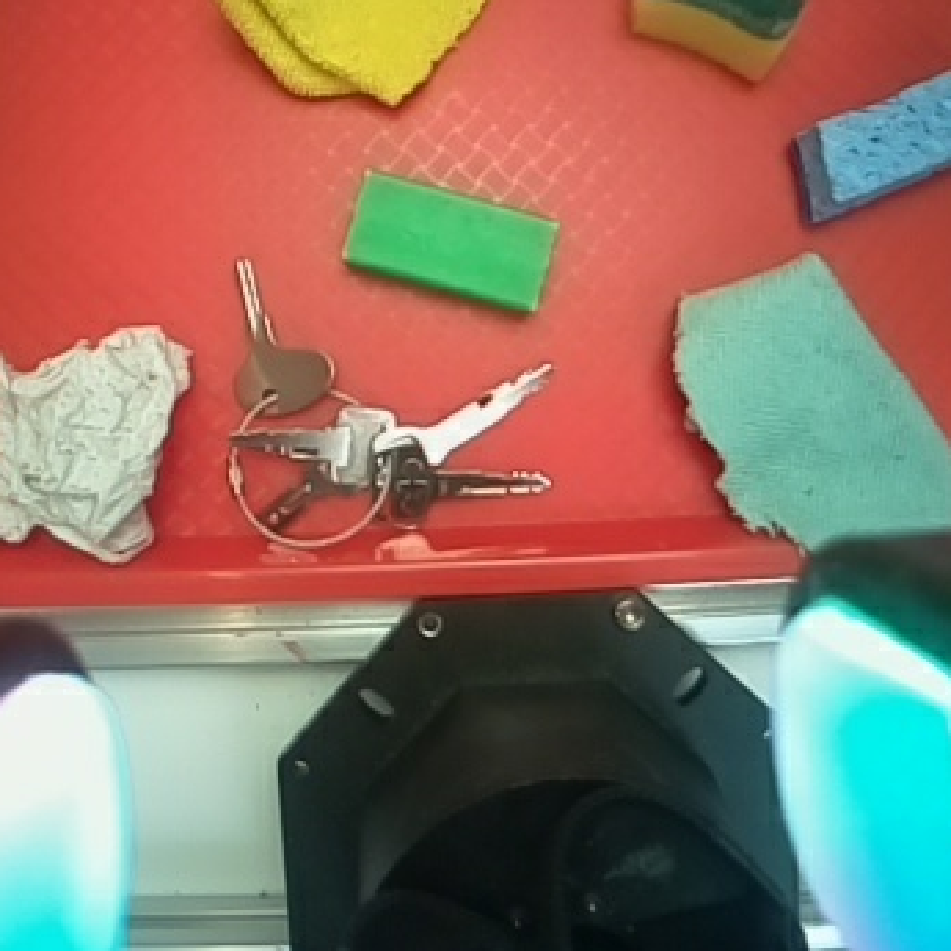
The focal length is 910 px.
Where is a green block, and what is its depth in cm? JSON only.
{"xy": [414, 232], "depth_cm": 27.7}
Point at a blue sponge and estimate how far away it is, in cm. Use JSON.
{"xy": [886, 147], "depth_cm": 27.5}
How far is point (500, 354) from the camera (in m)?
0.285
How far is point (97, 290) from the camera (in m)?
0.283
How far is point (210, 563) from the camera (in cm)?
26.5
